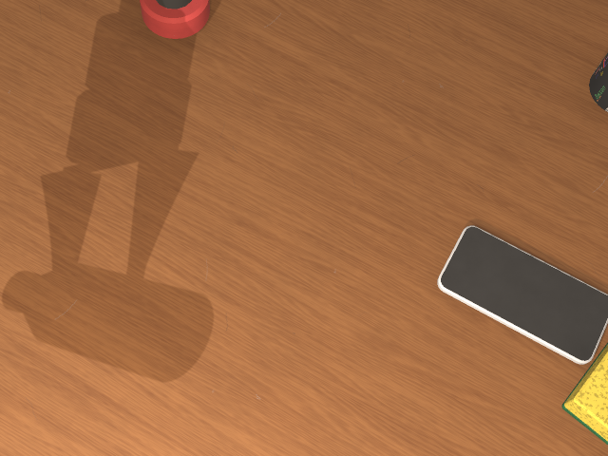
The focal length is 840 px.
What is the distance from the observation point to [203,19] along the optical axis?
0.91m

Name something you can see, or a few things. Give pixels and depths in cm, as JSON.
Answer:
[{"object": "phone", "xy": [526, 294], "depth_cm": 81.9}]

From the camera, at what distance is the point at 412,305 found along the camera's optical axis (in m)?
0.81

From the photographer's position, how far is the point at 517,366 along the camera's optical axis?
79.9 cm

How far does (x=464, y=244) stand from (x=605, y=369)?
0.17 m

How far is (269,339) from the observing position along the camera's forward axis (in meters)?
0.79

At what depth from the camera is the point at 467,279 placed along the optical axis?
0.82m

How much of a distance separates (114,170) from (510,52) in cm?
45.3

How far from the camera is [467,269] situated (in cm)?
82.5

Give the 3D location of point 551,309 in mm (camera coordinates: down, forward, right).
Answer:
(78, 815, 237)

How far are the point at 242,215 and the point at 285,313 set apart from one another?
0.364 feet

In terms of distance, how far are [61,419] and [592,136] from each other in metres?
0.61

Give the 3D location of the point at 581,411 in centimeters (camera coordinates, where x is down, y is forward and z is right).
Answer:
(16.4, 76.2, 24.8)

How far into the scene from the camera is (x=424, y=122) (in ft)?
2.94

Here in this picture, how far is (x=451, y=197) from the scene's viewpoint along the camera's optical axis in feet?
2.83
